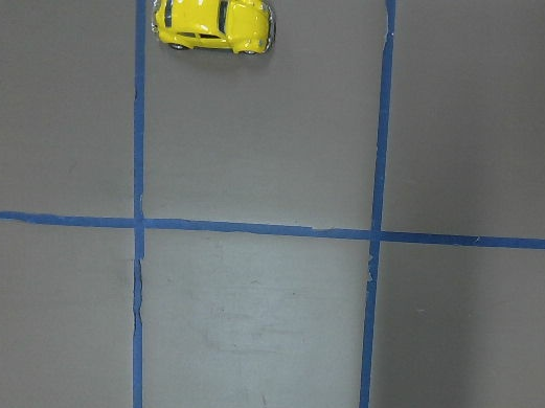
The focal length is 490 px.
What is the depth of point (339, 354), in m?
0.504
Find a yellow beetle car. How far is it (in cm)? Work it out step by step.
Position in the image: (213, 25)
Edges: (153, 27), (275, 27)
Span in the image = 275 - 153 = 122 px
True span ≈ 11.3 cm
Depth = focal length × true span / span in the image = 490 × 11.3 / 122 = 45.4 cm
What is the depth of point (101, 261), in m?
0.501
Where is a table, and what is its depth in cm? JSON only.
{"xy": [253, 336], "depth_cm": 50.5}
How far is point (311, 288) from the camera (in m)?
0.496
